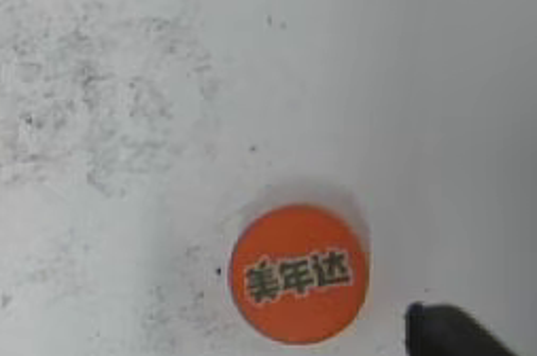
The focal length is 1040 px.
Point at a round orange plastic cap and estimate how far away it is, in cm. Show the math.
Location: (300, 261)
Edges: (300, 204), (300, 344)
Size in the image = 344 - 204 = 140 px
Physical size ≈ 2.9 cm
Depth = focal length * physical size / size in the image = 1040 * 2.9 / 140 = 21.5 cm
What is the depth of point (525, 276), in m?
0.217
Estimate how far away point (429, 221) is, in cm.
22.1
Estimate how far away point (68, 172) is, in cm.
23.5
